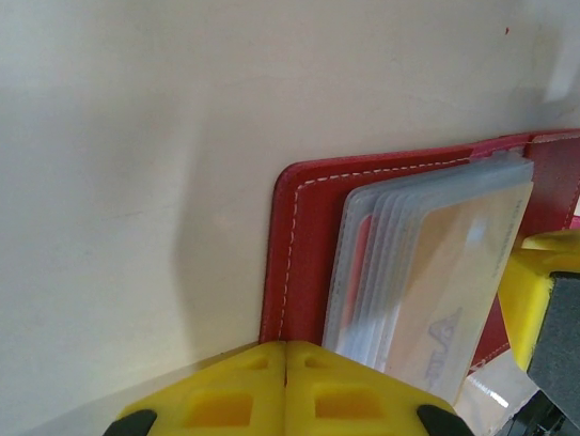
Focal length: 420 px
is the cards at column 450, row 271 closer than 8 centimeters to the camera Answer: No
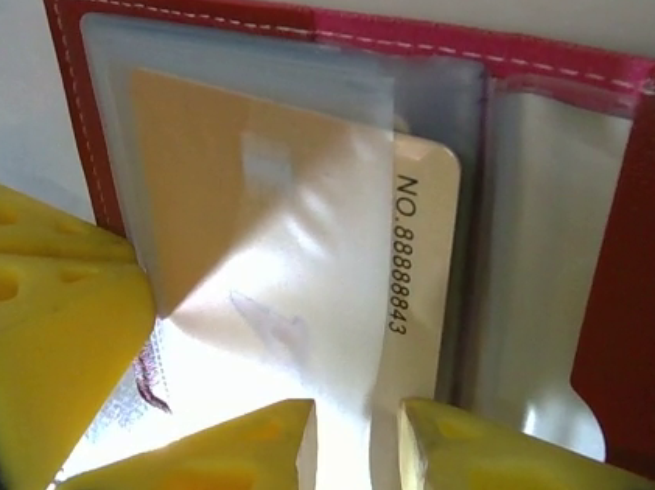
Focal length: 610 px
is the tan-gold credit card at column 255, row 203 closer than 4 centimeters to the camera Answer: No
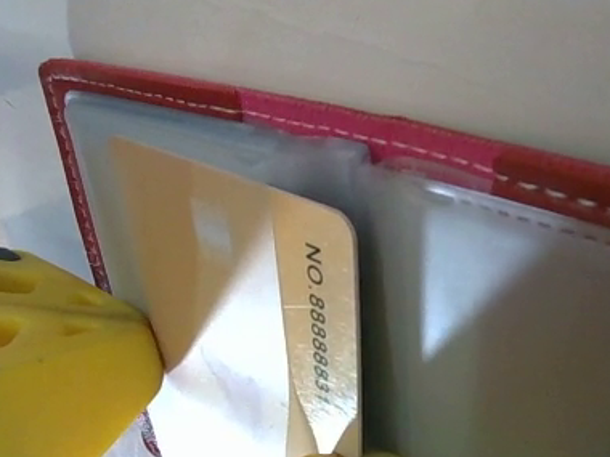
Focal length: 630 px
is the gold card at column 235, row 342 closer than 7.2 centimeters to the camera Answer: No
